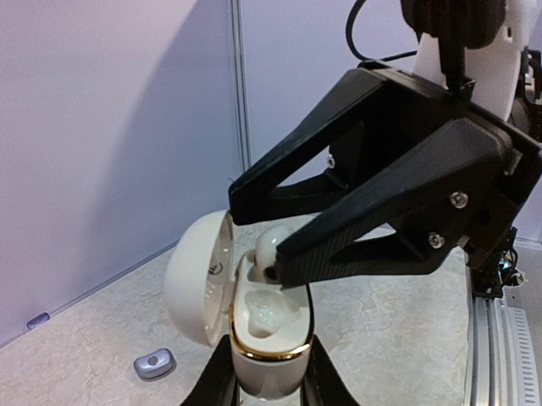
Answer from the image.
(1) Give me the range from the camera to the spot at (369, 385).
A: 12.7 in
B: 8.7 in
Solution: A: 12.7 in
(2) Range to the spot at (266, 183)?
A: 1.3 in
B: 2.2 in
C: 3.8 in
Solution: C: 3.8 in
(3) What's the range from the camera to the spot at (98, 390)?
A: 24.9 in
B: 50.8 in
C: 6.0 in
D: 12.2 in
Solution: D: 12.2 in
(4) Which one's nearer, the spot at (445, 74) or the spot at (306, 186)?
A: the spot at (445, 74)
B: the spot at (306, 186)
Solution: A: the spot at (445, 74)
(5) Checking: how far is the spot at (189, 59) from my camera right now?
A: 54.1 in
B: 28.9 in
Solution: B: 28.9 in
